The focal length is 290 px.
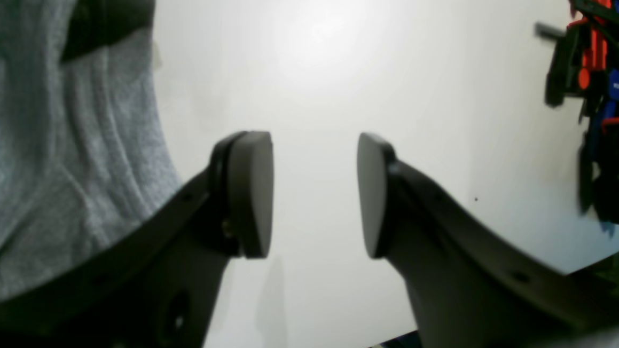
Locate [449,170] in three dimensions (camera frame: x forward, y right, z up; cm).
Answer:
(28.8, 13.9, 0.3)

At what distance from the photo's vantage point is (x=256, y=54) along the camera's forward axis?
198mm

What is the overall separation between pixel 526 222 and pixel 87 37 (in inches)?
17.61

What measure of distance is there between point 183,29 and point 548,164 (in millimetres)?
421

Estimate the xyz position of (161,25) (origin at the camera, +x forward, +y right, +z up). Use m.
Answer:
(0.173, -0.087, 0.087)

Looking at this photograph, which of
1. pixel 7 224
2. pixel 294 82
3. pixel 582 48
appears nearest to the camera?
pixel 7 224

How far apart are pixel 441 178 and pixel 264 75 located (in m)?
0.195

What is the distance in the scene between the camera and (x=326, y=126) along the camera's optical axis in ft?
0.746

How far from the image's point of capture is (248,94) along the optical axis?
0.198 m

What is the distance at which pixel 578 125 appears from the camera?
0.376 metres

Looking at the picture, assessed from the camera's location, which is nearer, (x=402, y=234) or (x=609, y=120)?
(x=402, y=234)

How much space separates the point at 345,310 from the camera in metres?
0.250

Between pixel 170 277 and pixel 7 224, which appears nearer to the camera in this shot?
pixel 170 277

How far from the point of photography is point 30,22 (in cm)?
14.8

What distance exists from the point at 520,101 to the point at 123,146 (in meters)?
0.386

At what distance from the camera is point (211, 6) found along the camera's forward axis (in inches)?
7.24

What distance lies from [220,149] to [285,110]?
13.1 cm

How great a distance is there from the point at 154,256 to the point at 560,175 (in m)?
0.472

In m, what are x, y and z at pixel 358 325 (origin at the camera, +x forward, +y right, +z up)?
(0.257, 0.043, -0.134)

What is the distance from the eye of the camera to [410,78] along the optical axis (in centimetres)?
25.9

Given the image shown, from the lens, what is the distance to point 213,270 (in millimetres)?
88

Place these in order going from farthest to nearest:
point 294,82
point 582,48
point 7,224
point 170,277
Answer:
point 582,48, point 294,82, point 7,224, point 170,277

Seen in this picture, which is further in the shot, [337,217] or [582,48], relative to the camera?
[582,48]
